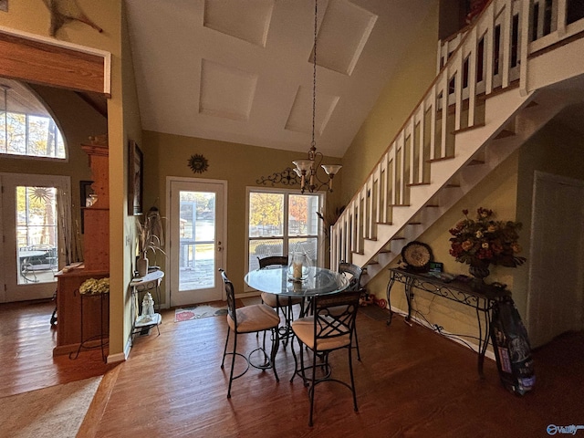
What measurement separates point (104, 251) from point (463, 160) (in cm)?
366

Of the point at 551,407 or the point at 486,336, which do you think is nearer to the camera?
the point at 551,407

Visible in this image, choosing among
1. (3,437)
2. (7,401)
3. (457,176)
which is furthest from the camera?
(457,176)

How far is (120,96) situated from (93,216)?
4.10 ft

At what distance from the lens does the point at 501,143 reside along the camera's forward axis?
244cm

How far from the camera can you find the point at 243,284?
4.47 meters

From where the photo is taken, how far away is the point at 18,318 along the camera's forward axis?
3.39 metres

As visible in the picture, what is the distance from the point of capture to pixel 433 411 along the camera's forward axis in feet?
6.36

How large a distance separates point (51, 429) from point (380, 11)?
5.14 m

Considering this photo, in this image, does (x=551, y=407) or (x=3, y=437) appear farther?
(x=551, y=407)

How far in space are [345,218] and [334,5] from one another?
8.92ft

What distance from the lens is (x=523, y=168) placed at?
8.21 ft

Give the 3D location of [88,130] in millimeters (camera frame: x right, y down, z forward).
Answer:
(-3364, -1453, 4168)

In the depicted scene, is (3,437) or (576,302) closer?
(3,437)

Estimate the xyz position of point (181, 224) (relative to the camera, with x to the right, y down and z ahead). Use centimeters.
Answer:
(-175, 9, 399)

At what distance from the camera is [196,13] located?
2.76m

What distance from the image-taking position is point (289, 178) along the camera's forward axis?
4.72m

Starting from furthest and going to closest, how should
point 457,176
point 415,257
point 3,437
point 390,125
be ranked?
point 390,125
point 415,257
point 457,176
point 3,437

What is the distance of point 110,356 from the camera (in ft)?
8.11

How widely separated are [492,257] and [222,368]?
275 cm

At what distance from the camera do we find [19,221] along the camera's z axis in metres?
3.88

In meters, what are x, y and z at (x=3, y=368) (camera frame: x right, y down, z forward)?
(-2.68, 1.39, 2.35)

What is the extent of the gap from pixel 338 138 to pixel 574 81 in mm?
3344
